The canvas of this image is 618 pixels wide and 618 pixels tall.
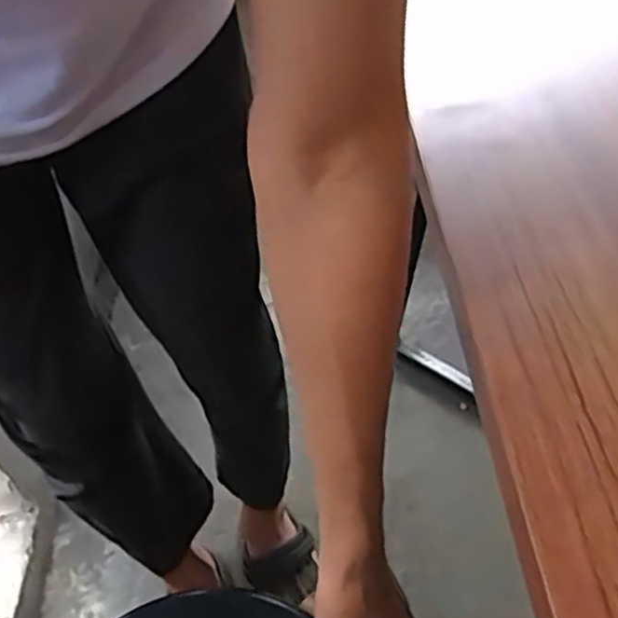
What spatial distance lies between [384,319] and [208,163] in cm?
28.8

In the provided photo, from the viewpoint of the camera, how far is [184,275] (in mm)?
678

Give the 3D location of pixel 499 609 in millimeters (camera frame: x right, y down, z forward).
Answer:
(277, 434, 1006)

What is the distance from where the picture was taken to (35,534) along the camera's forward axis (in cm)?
116.2

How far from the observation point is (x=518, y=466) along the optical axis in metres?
0.331

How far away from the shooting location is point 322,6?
272 mm

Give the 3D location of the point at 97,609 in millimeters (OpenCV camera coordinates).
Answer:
(-315, 456, 1103)

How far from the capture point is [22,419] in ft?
2.243

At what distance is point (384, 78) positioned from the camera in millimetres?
310

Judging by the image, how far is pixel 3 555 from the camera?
120.2 cm

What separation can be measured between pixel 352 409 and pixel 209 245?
306 mm

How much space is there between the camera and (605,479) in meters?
0.322

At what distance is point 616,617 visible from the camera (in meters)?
0.279

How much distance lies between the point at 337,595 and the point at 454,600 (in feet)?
2.158

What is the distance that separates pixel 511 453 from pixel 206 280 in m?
0.408

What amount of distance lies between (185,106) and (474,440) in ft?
2.542

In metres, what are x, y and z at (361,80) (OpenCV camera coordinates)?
(0.023, -0.094, 0.300)
